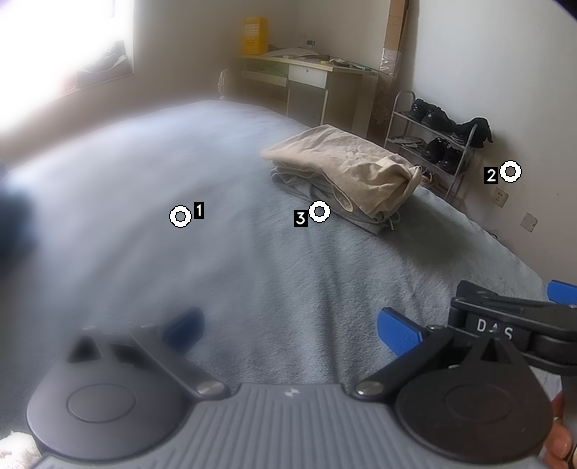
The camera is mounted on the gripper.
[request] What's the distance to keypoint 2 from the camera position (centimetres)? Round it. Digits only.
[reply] 103
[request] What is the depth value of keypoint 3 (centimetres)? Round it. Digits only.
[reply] 45
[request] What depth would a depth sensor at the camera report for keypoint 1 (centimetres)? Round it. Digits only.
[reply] 42
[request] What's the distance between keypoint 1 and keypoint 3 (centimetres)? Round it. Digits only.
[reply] 24
